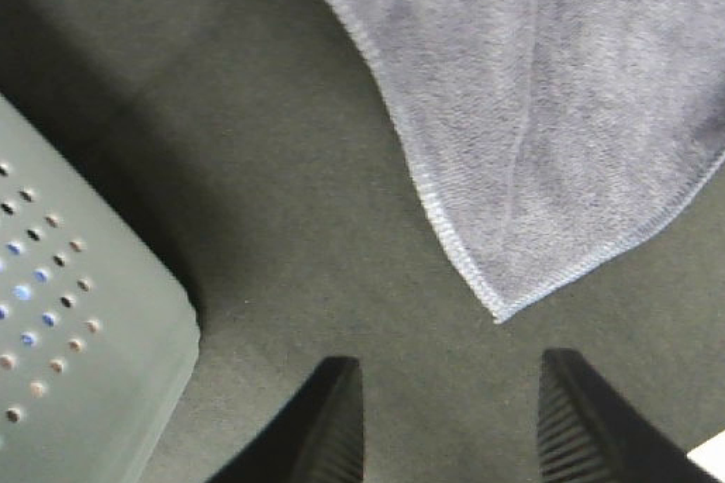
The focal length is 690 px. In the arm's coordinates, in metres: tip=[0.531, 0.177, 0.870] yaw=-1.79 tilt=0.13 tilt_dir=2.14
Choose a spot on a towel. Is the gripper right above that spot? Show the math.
Towel: pixel (560, 99)
Where the gripper would land: (474, 143)
Gap right in the picture ≈ 0.028 m
Gap up in the picture ≈ 0.017 m
Picture right, in the arm's axes = (cos(yaw), sin(yaw)) = (cos(-1.79), sin(-1.79)) = (-0.217, -0.976)
Picture up, in the arm's axes = (-sin(yaw), cos(yaw)) = (0.976, -0.217)
Move = gap right * picture right + gap up * picture up = 0.028 * (-0.217, -0.976) + 0.017 * (0.976, -0.217) = (0.011, -0.031) m
Goal = tip + move = (0.531, 0.177) + (0.011, -0.031) = (0.542, 0.146) m
Length of the move = sqrt(0.011^2 + (-0.031)^2) = 0.033 m
Lined up (within 0.02 m)? 0.033 >= 0.02, so no
